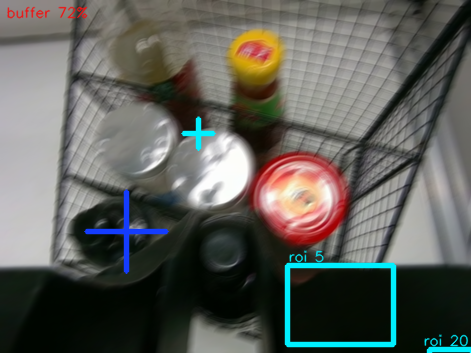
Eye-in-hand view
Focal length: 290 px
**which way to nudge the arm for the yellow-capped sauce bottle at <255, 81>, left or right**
right

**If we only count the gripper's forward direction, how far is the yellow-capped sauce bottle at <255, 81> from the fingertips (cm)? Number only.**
7.3

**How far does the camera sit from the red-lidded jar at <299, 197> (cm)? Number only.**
19.2

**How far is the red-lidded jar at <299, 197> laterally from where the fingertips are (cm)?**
4.7 to the right

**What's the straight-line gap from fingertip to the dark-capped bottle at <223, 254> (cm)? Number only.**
4.1

